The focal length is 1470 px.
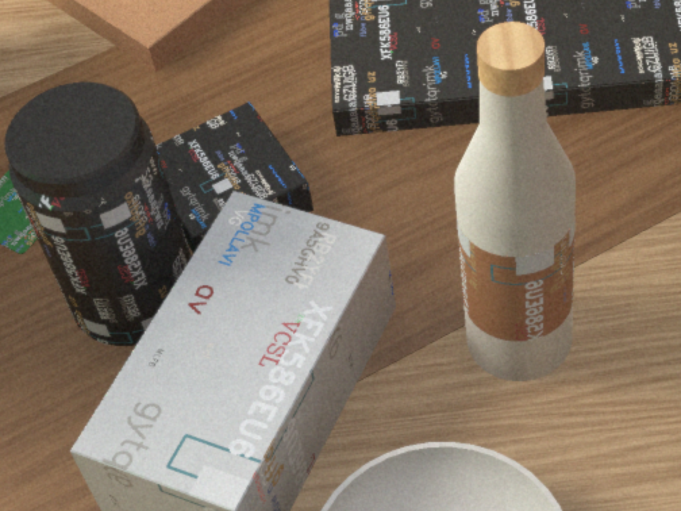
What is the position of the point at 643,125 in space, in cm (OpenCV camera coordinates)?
(19.1, -8.2, 92.2)

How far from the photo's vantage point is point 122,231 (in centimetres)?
78.0

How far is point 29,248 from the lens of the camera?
917mm

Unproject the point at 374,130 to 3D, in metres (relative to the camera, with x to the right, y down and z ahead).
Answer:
(0.022, -0.080, 0.942)

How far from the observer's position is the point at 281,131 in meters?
0.95

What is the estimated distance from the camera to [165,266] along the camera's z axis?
82.2cm

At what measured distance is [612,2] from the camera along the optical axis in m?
0.96

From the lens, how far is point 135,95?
38.91 inches

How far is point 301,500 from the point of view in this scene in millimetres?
789

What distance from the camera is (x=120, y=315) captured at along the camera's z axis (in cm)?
83.2

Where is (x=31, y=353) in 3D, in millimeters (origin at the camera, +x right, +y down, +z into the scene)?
(-181, 58, 868)

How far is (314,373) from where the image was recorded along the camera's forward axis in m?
0.76
